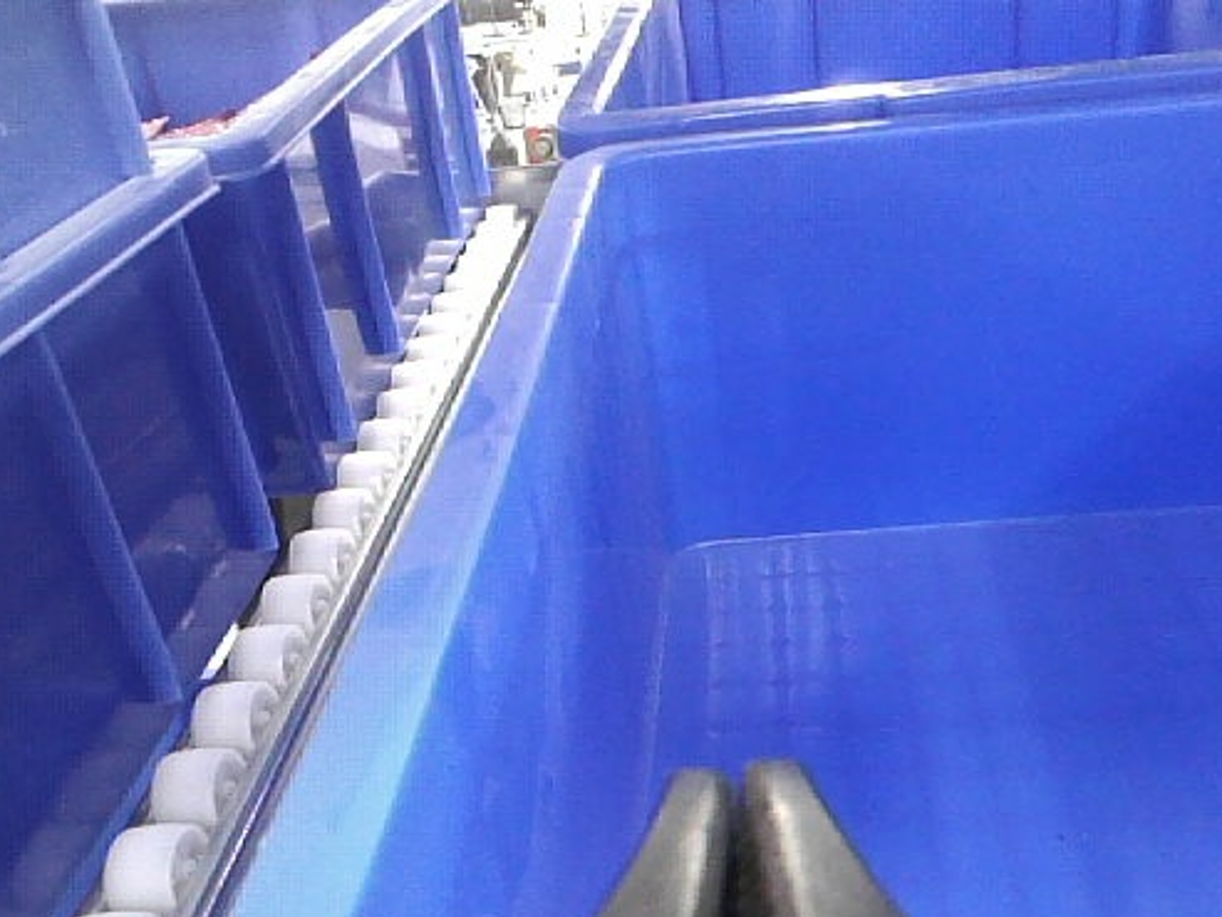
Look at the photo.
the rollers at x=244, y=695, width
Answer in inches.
1 in.

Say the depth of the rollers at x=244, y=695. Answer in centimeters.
45 cm.

